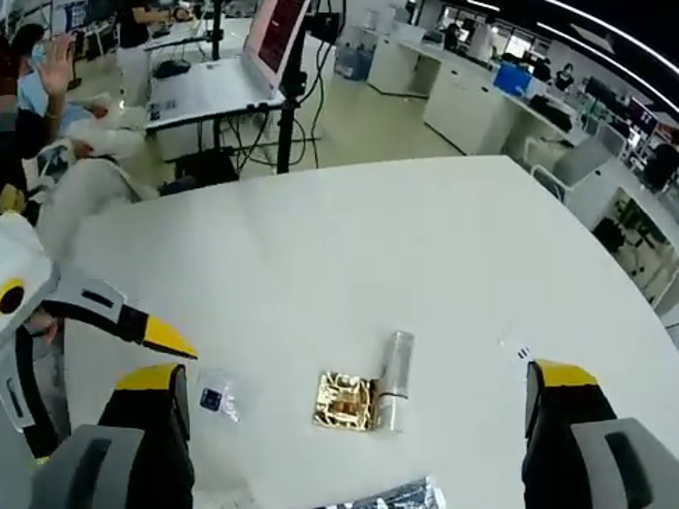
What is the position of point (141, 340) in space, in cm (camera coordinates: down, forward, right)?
(6.5, 17.3, -14.4)

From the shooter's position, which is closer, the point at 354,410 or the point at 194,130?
the point at 354,410

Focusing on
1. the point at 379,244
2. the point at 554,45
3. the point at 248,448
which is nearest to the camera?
the point at 248,448

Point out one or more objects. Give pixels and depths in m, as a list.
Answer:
- gold sachet (343,402): 0.292 m
- stand (285,138): 0.723 m

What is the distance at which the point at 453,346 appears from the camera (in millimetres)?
358

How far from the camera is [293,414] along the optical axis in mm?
276

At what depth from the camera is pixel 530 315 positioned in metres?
0.408

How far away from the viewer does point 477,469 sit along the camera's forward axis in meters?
0.246

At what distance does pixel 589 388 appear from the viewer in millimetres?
62

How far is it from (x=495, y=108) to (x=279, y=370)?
7.966 ft

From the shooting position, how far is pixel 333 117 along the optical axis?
2438 mm

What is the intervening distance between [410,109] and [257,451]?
338.7cm

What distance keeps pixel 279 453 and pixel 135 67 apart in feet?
6.857

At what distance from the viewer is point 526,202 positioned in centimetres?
65.4

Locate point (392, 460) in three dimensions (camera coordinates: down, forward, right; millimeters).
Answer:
(219, 253, 52)

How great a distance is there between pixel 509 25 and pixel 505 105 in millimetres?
3306

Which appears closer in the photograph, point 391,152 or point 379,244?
point 379,244

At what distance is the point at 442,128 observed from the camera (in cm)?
250.4
